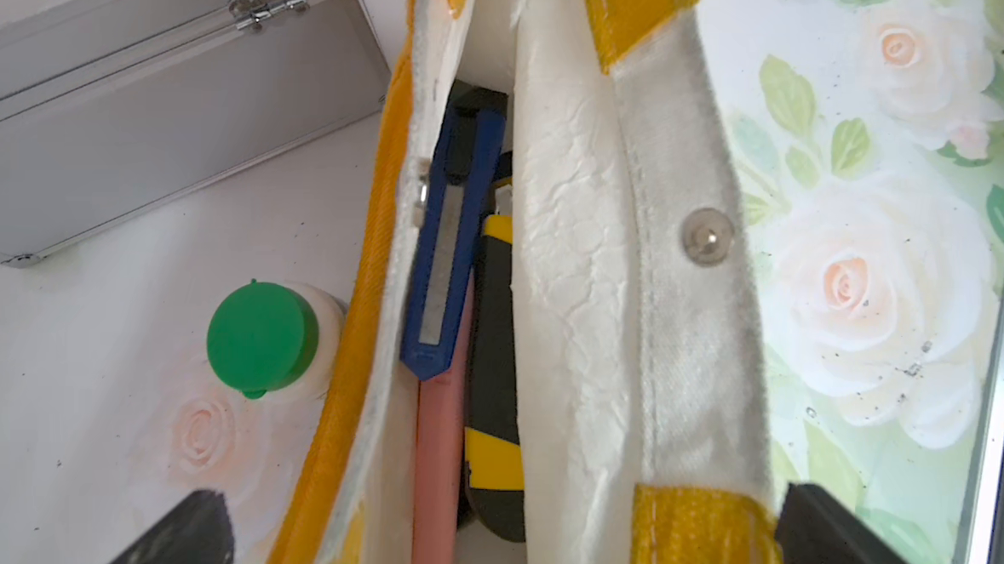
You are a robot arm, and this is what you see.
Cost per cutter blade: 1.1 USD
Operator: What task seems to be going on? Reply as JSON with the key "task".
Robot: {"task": "reaching into or handling an open pouch of tools"}
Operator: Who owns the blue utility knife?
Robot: Can't tell from the photo.
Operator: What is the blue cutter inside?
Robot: The blue cutter is inside an open white fabric pouch with yellow-orange trim.
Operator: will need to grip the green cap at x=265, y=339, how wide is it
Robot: 4.2 cm
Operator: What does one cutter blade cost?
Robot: One cutter blade costs 1.1 USD.
